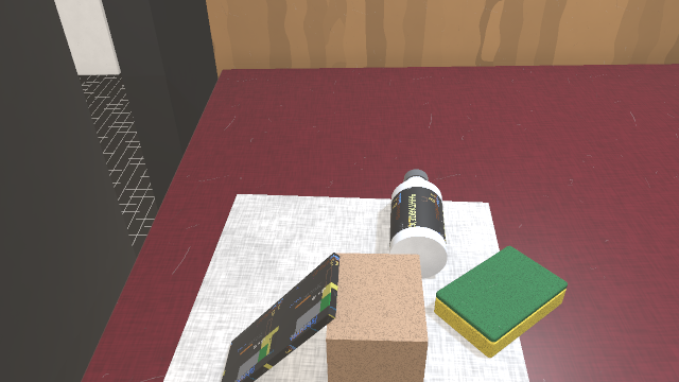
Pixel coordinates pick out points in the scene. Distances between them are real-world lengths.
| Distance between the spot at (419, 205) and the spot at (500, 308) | 14.0cm |
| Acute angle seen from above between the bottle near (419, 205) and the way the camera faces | 6 deg |
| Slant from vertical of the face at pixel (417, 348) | 0 deg |
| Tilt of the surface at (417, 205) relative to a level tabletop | 3 deg |
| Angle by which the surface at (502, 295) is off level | 0 deg |
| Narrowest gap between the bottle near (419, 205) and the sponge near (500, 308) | 2.4cm |
